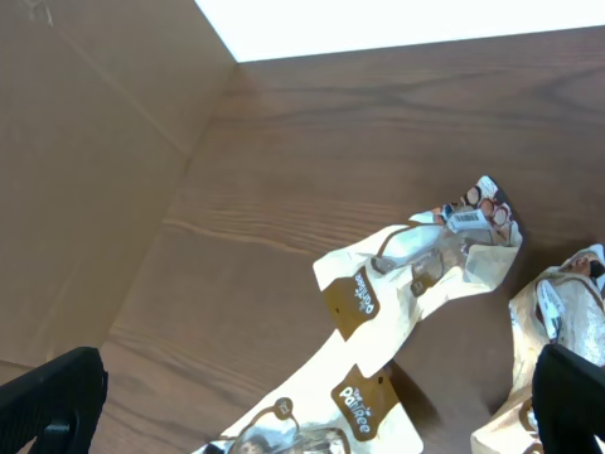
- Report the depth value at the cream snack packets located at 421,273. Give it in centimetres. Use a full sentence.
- In camera coordinates, the cream snack packets located at 421,273 has a depth of 41.0 centimetres.
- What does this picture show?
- Crumpled cream-and-brown packets lie on a dark wood-grain surface beside a brown panel, with black gripper fingertips at the lower corners.
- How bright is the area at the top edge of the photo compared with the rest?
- It is much brighter, appearing almost pure white.
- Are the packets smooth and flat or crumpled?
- Crumpled
